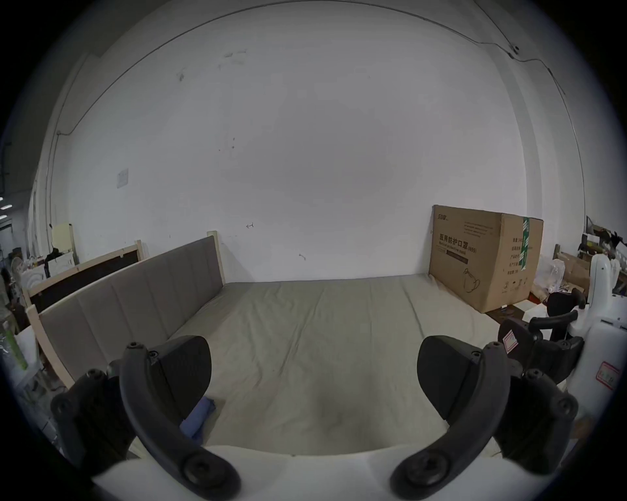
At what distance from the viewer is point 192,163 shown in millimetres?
1051

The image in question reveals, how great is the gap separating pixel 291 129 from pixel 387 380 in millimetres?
1333

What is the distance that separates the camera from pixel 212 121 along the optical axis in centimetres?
97.3

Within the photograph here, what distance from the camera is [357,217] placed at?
3.734ft

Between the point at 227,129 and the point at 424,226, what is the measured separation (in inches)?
59.36

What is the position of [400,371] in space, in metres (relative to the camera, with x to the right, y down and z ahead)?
(0.269, 0.375, 0.461)

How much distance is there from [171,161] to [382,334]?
1.744 m

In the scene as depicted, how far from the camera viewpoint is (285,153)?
1042 mm

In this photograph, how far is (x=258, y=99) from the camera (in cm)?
93.7

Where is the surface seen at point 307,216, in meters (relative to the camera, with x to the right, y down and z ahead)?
(-0.037, -0.221, 1.142)

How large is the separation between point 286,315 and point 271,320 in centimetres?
7.4

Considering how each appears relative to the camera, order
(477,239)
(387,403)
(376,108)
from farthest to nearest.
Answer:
(376,108) > (477,239) > (387,403)

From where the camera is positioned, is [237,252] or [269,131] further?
[237,252]

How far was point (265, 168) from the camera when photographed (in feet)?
3.502

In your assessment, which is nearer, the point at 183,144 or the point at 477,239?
the point at 477,239

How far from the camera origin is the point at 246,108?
3.134ft

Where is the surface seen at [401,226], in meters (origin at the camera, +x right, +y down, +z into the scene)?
(0.582, -0.166, 1.145)

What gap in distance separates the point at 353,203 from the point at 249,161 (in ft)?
2.339

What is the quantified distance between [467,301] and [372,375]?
731 millimetres

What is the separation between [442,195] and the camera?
3.533 feet

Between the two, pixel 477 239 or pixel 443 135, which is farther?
pixel 443 135

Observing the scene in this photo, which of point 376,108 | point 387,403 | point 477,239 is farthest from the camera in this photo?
point 376,108

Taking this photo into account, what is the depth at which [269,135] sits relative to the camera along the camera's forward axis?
1.011 metres
